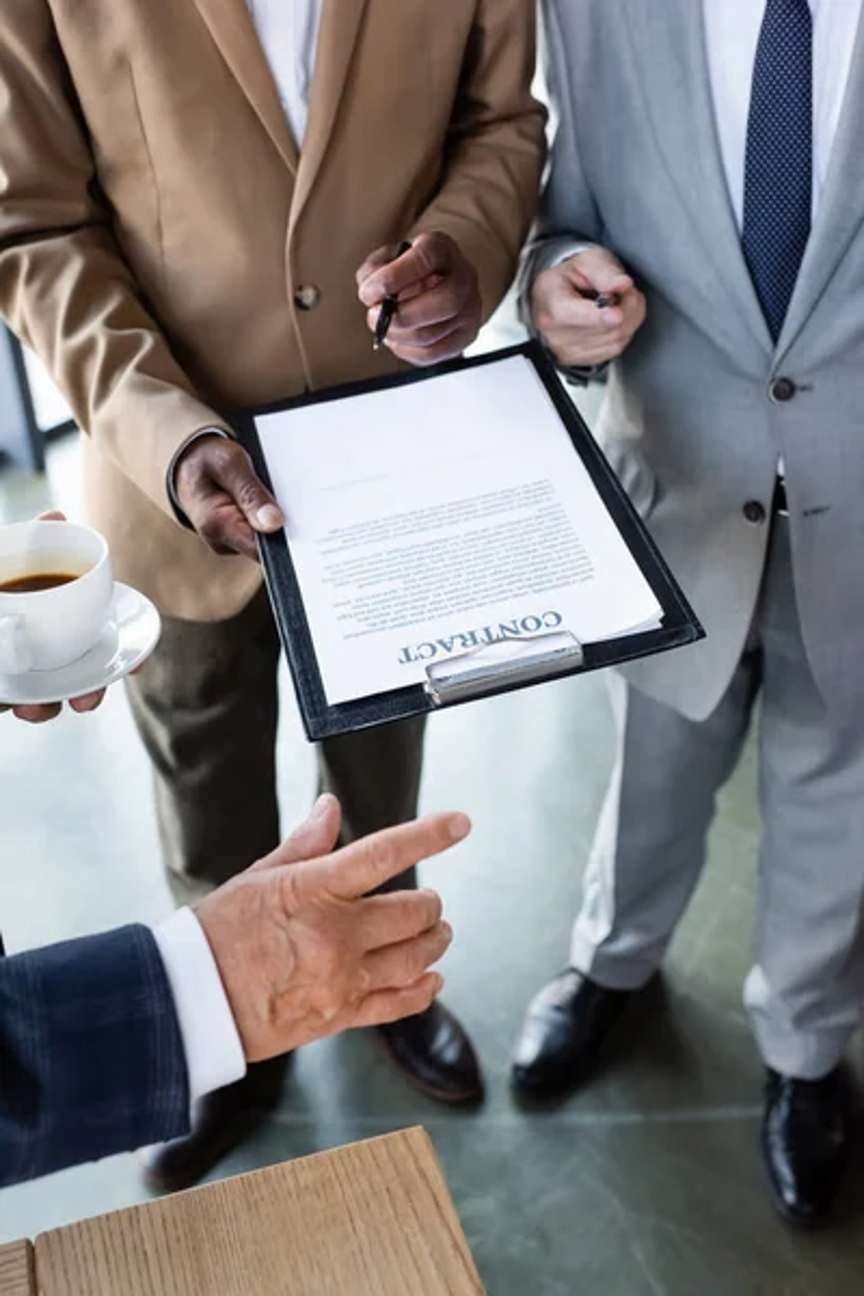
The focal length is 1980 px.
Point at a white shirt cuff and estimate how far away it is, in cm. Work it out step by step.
Pixel: (199, 1005)
Edge pixels: (178, 910), (221, 1087)
Size in pixels = √((221 − 178)² + (1087 − 910)²) = 182 px
Real size ≈ 10.4 cm
Distance = focal length × real size / size in pixels = 1980 × 10.4 / 182 = 113.1 cm
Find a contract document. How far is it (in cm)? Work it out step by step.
Pixel: (446, 528)
Edge pixels: (273, 489), (644, 575)
Size in pixels = √((644 − 273)² + (575 − 489)²) = 381 px
Real size ≈ 25.6 cm
Distance = focal length × real size / size in pixels = 1980 × 25.6 / 381 = 133.0 cm
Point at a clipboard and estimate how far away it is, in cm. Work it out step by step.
Pixel: (478, 662)
Edge pixels: (271, 601), (664, 567)
Size in pixels = √((664 − 271)² + (601 − 567)²) = 394 px
Real size ≈ 24.5 cm
Distance = focal length × real size / size in pixels = 1980 × 24.5 / 394 = 123.1 cm
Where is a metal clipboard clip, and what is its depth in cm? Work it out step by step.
Pixel: (504, 666)
Edge pixels: (424, 687), (582, 646)
Size in pixels = √((582 − 424)² + (687 − 646)²) = 163 px
Real size ≈ 10.1 cm
Distance = focal length × real size / size in pixels = 1980 × 10.1 / 163 = 122.7 cm
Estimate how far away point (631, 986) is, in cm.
197.3
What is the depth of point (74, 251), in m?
1.464
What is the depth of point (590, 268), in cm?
147.5
